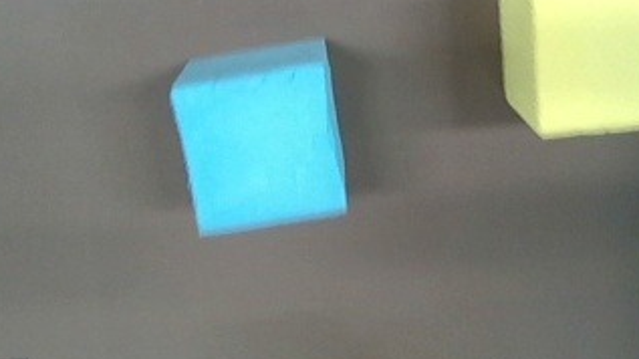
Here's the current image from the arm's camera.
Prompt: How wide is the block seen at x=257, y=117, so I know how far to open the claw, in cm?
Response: ~6.1 cm

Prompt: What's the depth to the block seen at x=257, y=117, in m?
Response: ~0.303 m

